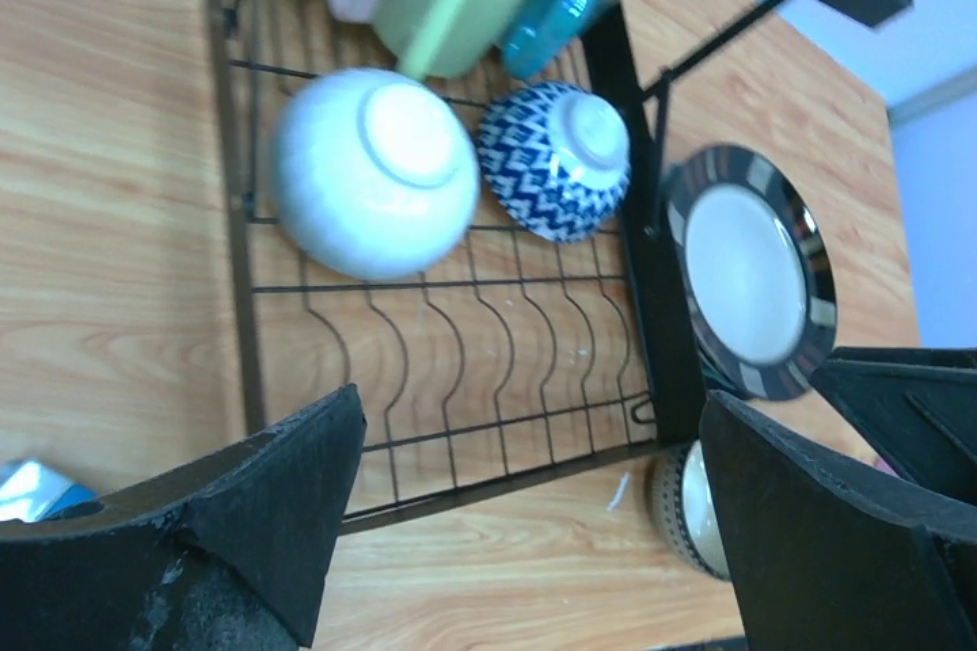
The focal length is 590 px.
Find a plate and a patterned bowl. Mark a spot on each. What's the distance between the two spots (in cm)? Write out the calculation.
Plate: pixel (744, 229), depth ≈ 51.6 cm
Patterned bowl: pixel (552, 129), depth ≈ 37.0 cm
Offset in the image plane ≈ 17.7 cm
Depth offset = 51.6 - 37.0 = 14.6 cm
Total distance = sqrt(offset in the image plane^2 + depth offset^2) = sqrt(17.7^2 + 14.6^2) = 22.9 cm
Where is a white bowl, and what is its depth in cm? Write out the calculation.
Location: (372, 152)
Edge pixels: (375, 69), (375, 280)
Span in pixels = 280 - 69 = 211 px
Real span ≈ 10.7 cm
Distance = focal length * real span / span in pixels = 590 * 10.7 / 211 = 29.9 cm
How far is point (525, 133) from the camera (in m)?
0.370
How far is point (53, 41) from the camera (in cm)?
28.7
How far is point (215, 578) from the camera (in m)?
0.079
